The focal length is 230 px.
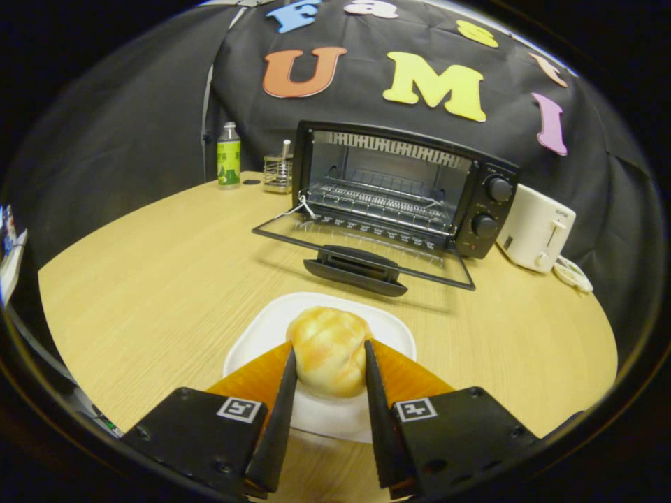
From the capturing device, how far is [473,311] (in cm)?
21.5

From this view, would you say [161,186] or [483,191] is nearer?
[483,191]

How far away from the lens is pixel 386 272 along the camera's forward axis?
0.690ft

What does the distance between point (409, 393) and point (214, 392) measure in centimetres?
8.7

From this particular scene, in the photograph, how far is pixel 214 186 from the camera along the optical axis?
0.567m

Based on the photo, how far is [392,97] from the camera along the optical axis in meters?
0.522

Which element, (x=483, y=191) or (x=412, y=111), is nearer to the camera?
(x=483, y=191)

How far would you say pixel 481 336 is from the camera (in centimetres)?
17.9

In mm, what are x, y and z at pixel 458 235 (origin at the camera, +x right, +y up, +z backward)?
(182, 28, -295)

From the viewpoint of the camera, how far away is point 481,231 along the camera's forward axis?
265mm

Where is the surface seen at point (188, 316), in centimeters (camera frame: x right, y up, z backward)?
(-13.1, -6.6, -16.0)

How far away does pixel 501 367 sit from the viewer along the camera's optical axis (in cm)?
13.8

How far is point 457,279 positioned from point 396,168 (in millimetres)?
320

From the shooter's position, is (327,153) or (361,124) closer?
(361,124)

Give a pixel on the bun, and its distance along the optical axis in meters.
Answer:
(328, 349), 0.116 meters

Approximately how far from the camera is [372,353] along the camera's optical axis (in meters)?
0.119

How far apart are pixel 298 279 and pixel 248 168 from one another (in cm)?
70.5

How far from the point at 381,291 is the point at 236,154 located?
1.615ft
